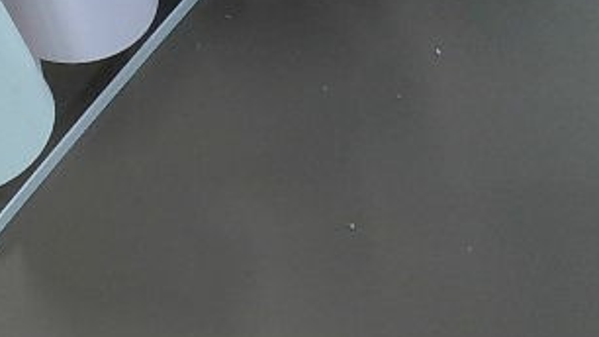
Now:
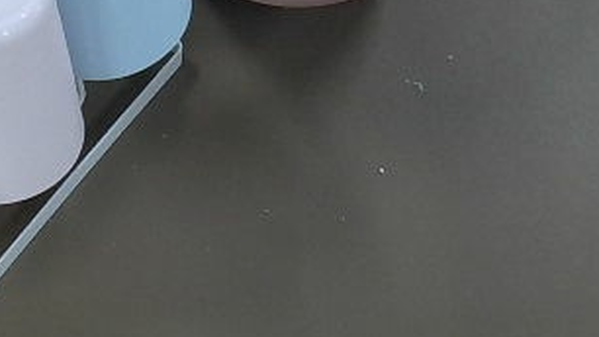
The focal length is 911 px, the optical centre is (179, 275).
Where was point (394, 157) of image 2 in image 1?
[450, 39]
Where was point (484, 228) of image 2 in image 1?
[536, 108]
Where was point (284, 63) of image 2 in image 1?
out of view
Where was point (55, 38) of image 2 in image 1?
out of view
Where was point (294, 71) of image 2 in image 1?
out of view
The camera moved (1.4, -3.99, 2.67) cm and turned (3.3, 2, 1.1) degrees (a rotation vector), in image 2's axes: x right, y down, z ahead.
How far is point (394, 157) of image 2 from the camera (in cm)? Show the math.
Same point in image 1: (450, 39)
Lens distortion: small
With the camera's turn undone = (450, 39) rotated by (-3.3, -2, -1.1) degrees = (408, 91)
Shift in y = 91 - 157 = -66 px
Pixels from centre = 91 - 275 = -184 px
Depth = (focal length × move down - pixels from centre × move ahead) / shift = (911 × (-3.99) - (-184) × 2.67) / (-66) = (-3634.89 - (-491.28)) / (-66) = -3143.61 / (-66) = 47.6 cm
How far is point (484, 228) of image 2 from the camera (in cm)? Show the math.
Same point in image 1: (536, 108)
Lens distortion: small
With the camera's turn undone = (536, 108) rotated by (-3.3, -2, -1.1) degrees = (494, 157)
Shift in y = 157 - 228 = -71 px
Pixels from centre = 157 - 275 = -118 px
Depth = (focal length × move down - pixels from centre × move ahead) / shift = (911 × (-3.99) - (-118) × 2.67) / (-71) = (-3634.89 - (-315.06)) / (-71) = -3319.83 / (-71) = 46.8 cm
